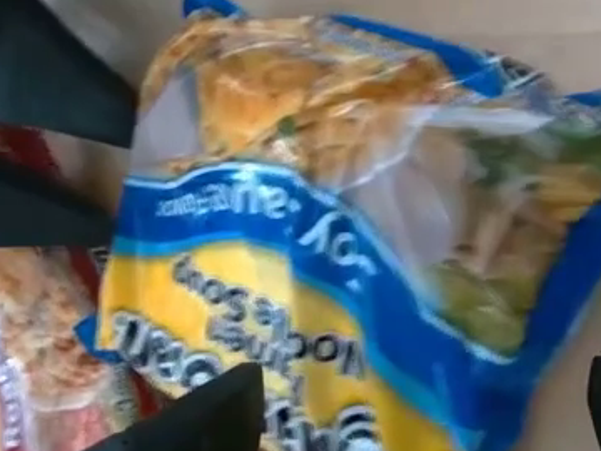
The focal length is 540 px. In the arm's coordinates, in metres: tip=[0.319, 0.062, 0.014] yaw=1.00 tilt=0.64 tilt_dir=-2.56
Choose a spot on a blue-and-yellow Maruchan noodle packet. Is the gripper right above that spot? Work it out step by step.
Blue-and-yellow Maruchan noodle packet: pixel (364, 278)
Going straight down, the gripper lands at: (429, 385)
Offset right in the image ≈ -0.011 m
Offset up in the image ≈ 0.021 m
Image right, in the arm's axes = (cos(yaw), sin(yaw)) = (cos(1.00), sin(1.00)) = (0.540, 0.841)
Image up, in the arm's axes = (-sin(yaw), cos(yaw)) = (-0.841, 0.540)
Move = offset right * image right + offset up * image up = -0.011 * (0.540, 0.841) + 0.021 * (-0.841, 0.540) = (-0.024, 0.002) m
Target = tip + move = (0.319, 0.062) + (-0.024, 0.002) = (0.295, 0.064) m
Distance to move = sqrt((-0.024)^2 + 0.002^2) = 0.024 m
Lined up (within 0.02 m)? 0.024 >= 0.02, so no
